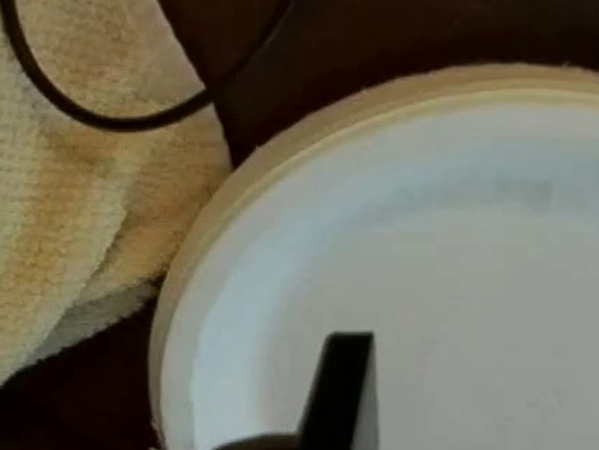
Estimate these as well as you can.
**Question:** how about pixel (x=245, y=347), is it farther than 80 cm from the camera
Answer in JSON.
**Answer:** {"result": false}

